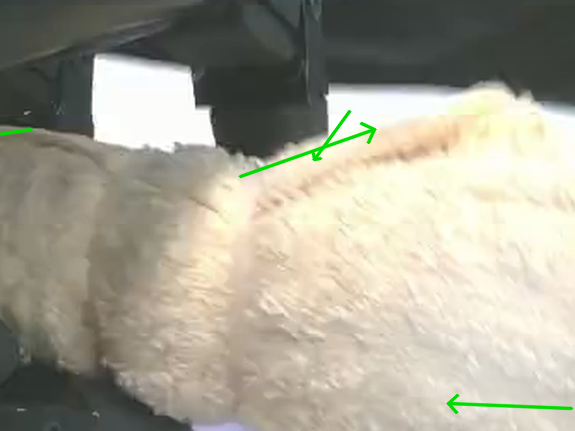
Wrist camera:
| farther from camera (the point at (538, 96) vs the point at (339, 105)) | the point at (538, 96) |
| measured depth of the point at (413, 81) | 0.796 meters |
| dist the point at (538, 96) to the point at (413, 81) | 0.136 meters |
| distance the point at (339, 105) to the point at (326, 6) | 0.366 meters |
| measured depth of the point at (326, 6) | 0.782 meters |
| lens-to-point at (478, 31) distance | 0.751 meters |
